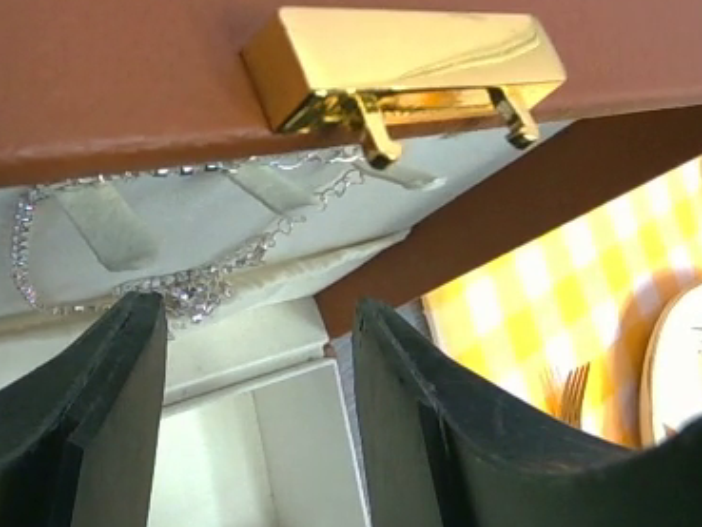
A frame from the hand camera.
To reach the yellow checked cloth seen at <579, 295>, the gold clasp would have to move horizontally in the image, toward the right.
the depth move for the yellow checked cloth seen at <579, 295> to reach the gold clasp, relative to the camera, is closer
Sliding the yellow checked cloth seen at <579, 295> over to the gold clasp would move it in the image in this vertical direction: up.
